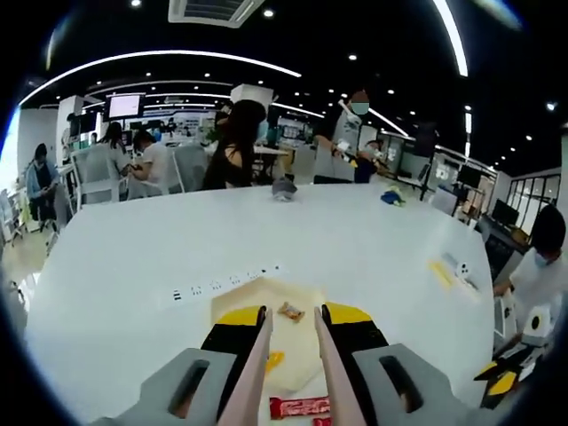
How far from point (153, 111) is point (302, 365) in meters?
6.185

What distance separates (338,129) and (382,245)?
1.076 m

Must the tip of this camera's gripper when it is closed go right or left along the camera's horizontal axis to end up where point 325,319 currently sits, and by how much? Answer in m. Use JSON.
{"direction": "right", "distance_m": 0.021}

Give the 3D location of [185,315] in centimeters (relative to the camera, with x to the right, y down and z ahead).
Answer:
(-18.0, 16.8, 25.8)

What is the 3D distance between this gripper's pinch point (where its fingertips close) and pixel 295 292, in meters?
0.228

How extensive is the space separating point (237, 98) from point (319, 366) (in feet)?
19.007

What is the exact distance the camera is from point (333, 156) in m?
1.386

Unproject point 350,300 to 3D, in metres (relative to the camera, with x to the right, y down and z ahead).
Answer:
(0.128, 0.172, 0.356)

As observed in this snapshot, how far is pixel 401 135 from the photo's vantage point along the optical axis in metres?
4.609

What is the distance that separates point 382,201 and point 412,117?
4897mm

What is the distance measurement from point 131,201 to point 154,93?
5.433m

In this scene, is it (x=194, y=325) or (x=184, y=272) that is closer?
(x=194, y=325)

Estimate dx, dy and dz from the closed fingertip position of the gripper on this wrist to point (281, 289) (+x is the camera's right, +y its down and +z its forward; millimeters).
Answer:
(-12, 84, 214)

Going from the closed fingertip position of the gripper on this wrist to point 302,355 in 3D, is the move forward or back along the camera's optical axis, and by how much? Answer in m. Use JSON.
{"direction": "forward", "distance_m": 0.106}

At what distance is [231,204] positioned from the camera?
720mm

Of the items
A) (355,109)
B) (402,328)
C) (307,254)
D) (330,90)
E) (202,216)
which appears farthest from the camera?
(330,90)

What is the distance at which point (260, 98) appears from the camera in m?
4.595

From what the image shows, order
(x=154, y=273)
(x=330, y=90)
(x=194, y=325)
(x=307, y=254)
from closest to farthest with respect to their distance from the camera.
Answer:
(x=194, y=325), (x=154, y=273), (x=307, y=254), (x=330, y=90)

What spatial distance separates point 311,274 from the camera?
420 millimetres

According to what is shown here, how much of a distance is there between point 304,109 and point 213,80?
282.9 centimetres

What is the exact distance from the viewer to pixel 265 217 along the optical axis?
65.3cm

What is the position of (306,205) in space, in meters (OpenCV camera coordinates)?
(0.076, -0.058, 0.830)

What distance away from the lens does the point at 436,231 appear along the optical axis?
80.7 cm

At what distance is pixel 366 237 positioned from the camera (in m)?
0.634

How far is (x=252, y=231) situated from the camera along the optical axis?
0.561 meters

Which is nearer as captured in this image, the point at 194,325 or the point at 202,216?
the point at 194,325

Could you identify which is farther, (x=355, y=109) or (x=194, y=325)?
(x=355, y=109)
